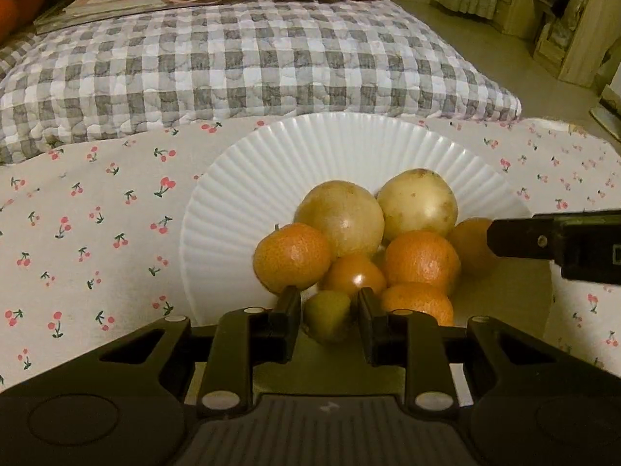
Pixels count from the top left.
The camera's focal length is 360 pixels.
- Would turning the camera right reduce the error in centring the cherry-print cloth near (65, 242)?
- No.
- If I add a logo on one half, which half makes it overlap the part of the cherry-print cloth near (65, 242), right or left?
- Left.
